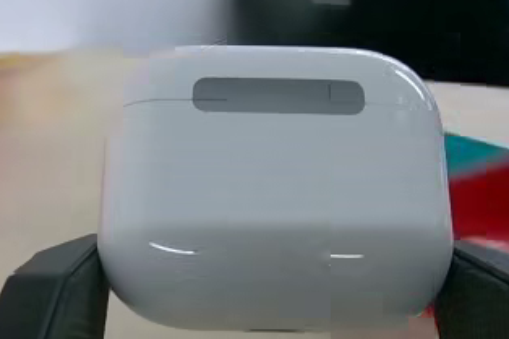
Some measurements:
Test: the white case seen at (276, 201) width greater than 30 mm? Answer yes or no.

Yes.

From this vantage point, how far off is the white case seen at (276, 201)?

It's roughly 8.8 cm from the lens.

